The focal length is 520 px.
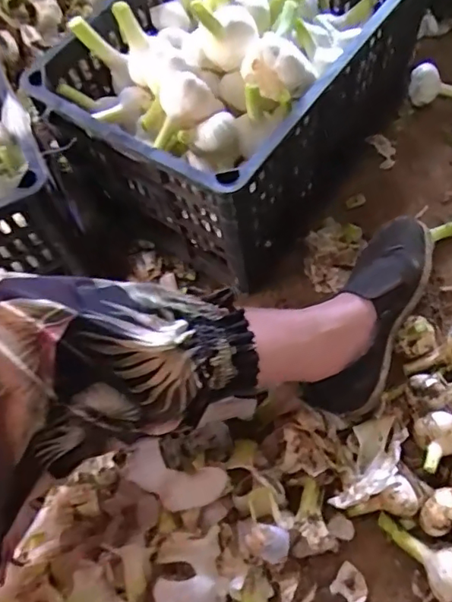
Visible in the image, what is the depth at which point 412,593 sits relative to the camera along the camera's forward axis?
54.6cm

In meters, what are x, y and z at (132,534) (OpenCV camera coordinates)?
(-0.094, 0.243, 0.531)

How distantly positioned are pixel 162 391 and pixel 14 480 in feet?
0.47

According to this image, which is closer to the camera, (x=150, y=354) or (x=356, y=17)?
(x=150, y=354)

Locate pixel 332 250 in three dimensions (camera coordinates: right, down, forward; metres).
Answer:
(0.147, -0.065, 0.703)

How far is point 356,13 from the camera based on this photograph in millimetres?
667

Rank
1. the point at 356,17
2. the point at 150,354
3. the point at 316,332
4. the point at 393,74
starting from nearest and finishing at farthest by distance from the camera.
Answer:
1. the point at 150,354
2. the point at 316,332
3. the point at 356,17
4. the point at 393,74

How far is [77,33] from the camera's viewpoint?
587mm

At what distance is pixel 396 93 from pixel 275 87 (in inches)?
12.48

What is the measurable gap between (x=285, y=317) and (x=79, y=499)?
0.29m

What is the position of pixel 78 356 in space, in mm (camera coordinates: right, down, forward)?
(-113, 45, 411)

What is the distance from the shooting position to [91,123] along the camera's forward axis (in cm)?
55.8

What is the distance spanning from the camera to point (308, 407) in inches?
23.16

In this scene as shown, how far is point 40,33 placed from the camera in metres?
0.85

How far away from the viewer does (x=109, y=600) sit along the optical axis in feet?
1.65

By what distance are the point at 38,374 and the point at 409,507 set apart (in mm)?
413

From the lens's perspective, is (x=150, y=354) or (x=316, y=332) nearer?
(x=150, y=354)

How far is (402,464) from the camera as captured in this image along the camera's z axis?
584mm

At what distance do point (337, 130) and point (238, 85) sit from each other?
0.16 metres

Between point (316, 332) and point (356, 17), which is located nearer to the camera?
point (316, 332)

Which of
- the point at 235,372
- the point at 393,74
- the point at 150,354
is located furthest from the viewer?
the point at 393,74

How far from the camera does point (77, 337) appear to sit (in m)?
0.41

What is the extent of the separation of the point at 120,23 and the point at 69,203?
0.843ft
